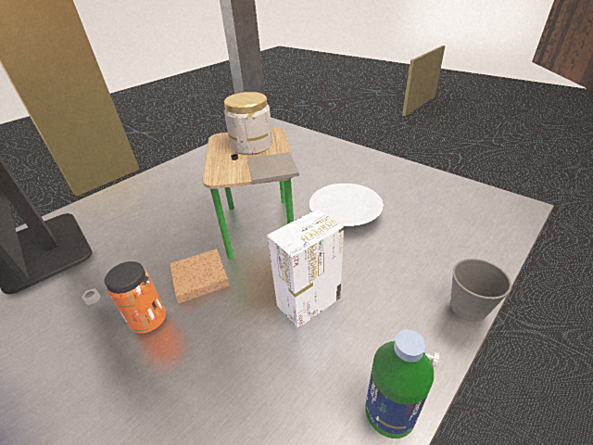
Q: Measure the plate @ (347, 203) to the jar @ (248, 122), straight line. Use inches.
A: About 13.3 inches
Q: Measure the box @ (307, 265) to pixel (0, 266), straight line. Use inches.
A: About 26.9 inches
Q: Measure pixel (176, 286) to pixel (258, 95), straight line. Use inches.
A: About 15.5 inches
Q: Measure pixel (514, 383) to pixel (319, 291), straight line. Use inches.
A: About 43.5 inches
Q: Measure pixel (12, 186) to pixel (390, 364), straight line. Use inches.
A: About 29.4 inches
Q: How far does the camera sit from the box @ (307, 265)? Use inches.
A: About 19.4 inches
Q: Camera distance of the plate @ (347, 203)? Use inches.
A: About 32.8 inches
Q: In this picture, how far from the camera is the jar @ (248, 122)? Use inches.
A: About 24.0 inches
